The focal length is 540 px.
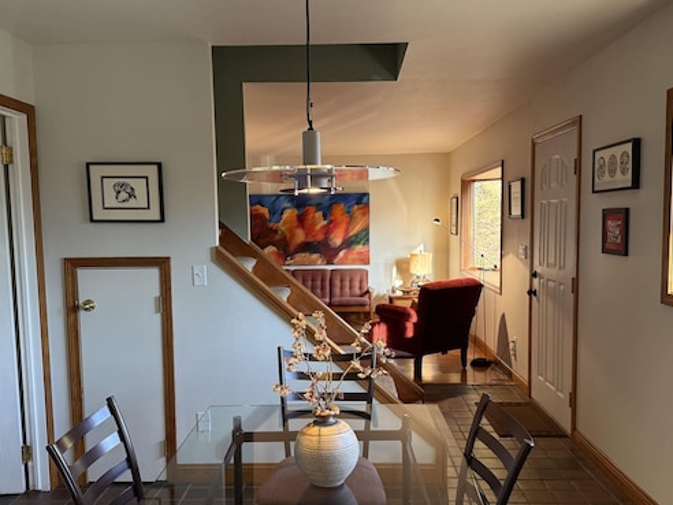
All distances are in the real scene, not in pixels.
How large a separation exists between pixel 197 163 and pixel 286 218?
4.67m

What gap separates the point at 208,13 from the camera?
2422mm

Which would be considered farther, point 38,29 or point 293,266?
point 293,266

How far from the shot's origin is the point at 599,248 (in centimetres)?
311

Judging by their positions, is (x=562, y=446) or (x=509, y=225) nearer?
(x=562, y=446)

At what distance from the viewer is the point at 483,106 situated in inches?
175

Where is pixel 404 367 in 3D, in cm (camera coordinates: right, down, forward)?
(67, 114, 532)

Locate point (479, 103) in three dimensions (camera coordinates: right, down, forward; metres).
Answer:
(1.12, -1.17, 4.32)

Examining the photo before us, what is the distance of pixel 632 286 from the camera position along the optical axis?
9.00 ft

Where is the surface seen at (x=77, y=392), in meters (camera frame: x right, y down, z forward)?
(-1.43, 0.77, 2.91)

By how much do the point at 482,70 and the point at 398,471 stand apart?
96.1 inches

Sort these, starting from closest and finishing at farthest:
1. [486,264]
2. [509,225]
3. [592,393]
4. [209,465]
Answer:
[209,465] < [592,393] < [509,225] < [486,264]

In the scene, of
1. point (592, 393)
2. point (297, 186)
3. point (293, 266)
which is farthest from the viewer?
point (293, 266)

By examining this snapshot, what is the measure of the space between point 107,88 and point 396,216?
5.02 meters

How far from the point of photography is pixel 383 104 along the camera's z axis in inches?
167

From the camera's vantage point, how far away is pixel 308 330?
290cm

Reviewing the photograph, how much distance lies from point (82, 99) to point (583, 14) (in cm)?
249

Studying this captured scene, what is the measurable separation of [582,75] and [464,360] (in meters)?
2.81

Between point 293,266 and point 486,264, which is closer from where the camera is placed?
point 486,264

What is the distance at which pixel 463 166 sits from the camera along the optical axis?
6.55 metres

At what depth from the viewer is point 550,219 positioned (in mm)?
3883

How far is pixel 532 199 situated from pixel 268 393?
2.54 m

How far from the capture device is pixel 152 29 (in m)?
2.63
